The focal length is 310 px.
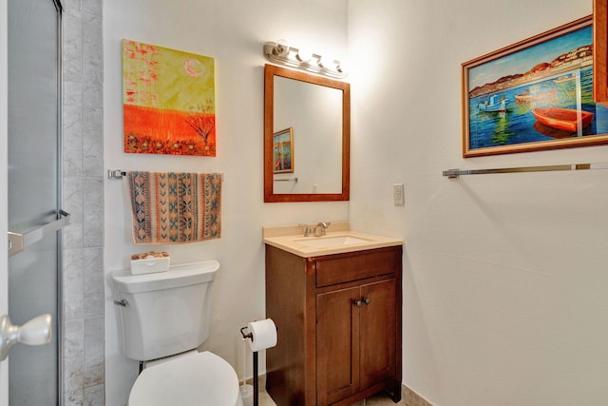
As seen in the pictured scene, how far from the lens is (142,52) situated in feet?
4.95

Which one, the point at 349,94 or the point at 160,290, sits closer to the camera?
the point at 160,290

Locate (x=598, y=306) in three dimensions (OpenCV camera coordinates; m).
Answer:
(1.02, 0.36, 1.06)

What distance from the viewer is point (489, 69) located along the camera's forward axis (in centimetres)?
134

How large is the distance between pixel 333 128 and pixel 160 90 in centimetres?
110

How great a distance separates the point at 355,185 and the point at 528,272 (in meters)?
1.13

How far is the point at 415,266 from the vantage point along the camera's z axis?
1696mm

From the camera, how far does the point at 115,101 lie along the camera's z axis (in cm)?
148

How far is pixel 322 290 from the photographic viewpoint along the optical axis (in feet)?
4.99

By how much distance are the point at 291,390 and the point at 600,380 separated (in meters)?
1.28

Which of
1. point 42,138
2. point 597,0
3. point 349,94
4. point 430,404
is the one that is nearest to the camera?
point 597,0

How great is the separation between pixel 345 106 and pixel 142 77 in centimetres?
126

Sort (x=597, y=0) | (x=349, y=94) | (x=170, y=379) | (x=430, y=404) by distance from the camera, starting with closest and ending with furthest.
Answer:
1. (x=597, y=0)
2. (x=170, y=379)
3. (x=430, y=404)
4. (x=349, y=94)

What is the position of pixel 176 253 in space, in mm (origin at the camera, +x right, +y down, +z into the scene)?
(-677, 267, 1620)

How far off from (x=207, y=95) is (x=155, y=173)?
516mm

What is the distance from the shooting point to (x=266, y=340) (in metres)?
1.43

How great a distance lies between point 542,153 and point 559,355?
2.51ft

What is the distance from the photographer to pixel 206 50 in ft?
5.56

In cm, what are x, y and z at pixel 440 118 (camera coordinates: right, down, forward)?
(69, -43, 155)

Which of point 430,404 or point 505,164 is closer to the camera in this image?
point 505,164

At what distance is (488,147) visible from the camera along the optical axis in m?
1.34

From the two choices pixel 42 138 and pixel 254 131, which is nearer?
pixel 42 138

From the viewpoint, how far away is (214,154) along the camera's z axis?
5.57 feet
